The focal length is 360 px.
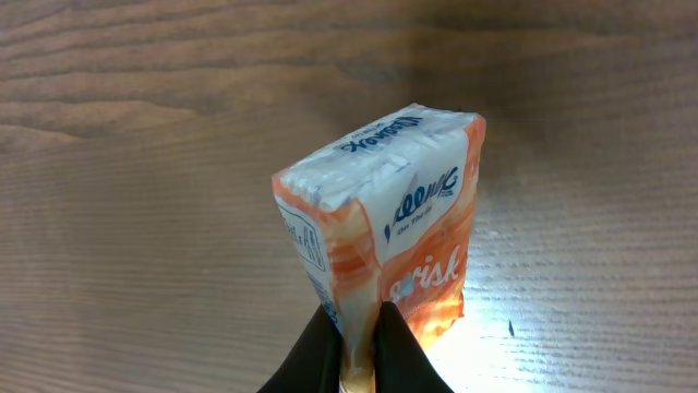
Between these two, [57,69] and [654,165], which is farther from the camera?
[57,69]

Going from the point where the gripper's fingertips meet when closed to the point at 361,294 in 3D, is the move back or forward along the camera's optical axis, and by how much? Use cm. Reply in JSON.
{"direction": "back", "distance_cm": 2.5}

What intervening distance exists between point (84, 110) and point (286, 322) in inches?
6.56

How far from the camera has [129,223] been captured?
8.11 inches

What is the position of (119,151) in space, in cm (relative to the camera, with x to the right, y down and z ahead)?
(-13.2, -2.6, 19.9)

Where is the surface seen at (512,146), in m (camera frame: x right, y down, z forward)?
(0.063, -0.020, 0.140)

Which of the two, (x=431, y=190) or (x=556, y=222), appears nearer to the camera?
(x=431, y=190)

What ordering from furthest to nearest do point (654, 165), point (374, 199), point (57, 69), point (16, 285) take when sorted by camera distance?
point (16, 285) → point (57, 69) → point (654, 165) → point (374, 199)

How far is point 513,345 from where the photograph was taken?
0.503 feet

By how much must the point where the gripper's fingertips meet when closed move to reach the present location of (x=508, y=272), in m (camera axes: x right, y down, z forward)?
(0.067, -0.002, 0.053)

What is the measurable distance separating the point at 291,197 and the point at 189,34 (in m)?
0.149

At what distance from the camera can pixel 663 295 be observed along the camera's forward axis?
13.3 centimetres

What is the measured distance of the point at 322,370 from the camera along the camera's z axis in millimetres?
62

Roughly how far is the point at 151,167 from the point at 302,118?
95 mm

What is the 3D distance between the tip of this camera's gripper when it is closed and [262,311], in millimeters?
109

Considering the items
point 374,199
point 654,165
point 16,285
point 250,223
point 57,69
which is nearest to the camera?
point 374,199

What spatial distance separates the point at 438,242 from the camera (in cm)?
9.2

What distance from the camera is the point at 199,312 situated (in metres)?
0.202

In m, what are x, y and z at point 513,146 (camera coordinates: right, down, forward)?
(0.064, -0.020, 0.140)

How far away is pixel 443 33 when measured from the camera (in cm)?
14.0

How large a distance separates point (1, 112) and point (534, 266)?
0.316 m

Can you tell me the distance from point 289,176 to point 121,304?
0.692 ft

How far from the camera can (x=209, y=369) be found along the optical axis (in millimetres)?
208

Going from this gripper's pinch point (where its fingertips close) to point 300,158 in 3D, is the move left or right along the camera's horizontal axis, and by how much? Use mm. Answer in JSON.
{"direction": "left", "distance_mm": 23}

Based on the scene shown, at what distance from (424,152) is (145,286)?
0.205 meters

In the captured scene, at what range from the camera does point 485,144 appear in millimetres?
143

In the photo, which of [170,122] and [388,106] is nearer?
[388,106]
